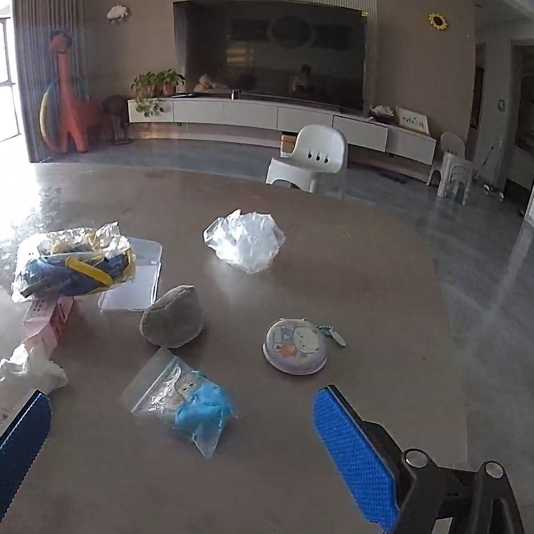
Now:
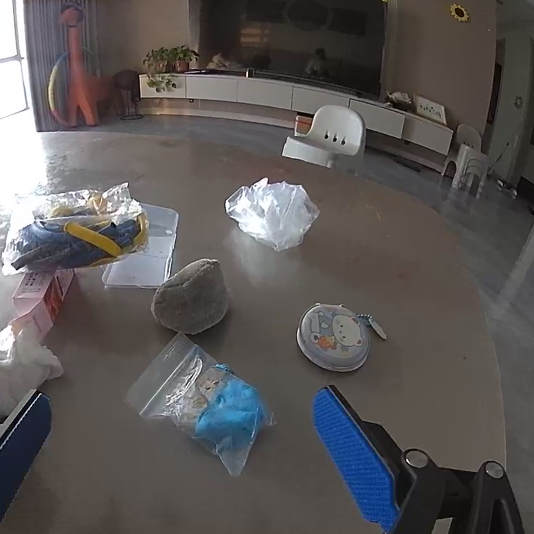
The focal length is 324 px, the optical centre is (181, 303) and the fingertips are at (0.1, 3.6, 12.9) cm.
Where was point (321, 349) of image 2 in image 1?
[282, 356]
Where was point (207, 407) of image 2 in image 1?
[183, 404]
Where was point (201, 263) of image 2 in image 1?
[180, 289]
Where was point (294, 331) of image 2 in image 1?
[260, 342]
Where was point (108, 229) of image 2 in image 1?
[102, 263]
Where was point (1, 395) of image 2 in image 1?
[17, 401]
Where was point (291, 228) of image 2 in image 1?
[260, 254]
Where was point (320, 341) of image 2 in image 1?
[281, 349]
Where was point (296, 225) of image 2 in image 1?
[265, 251]
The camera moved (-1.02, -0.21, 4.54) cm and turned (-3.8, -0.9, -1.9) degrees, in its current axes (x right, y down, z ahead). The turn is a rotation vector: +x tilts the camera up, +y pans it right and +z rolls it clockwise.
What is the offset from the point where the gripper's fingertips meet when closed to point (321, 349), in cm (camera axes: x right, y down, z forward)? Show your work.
Match in image 1: (282, 356)
Lens distortion: too large to triangulate
Depth by eye ≈ 19.4 cm
Right of the camera ≈ 9.1 cm
Down from the camera ≈ 3.0 cm
From the fingertips = (right, down, depth) − fingertips = (9.1, 3.0, 19.4) − (0.1, 3.6, 12.9) = (9.0, -0.6, 6.5) cm
Would the fingertips close on that exact spot? no
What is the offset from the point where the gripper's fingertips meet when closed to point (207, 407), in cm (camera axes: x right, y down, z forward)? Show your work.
Match in image 1: (183, 404)
Lens distortion: small
With the camera's turn undone = (183, 404) rotated by (3.8, 0.9, 1.9) degrees = (185, 381)
Disparity in y = 381 − 407 = -26 px
Pixels from centre = 381 − 303 = 78 px
Depth = (focal length × move down − pixels from centre × move ahead) ÷ disparity = (324 × (-0.21) − 78 × 4.54) ÷ (-26) = (-68.04 − 354.12) ÷ (-26) = -422.16 ÷ (-26) = 16.2 cm
Right of the camera ≈ 1.3 cm
Down from the camera ≈ 5.4 cm
From the fingertips = (right, down, depth) − fingertips = (1.3, 5.4, 16.2) − (0.1, 3.6, 12.9) = (1.2, 1.8, 3.3) cm
Would the fingertips close on that exact spot? no
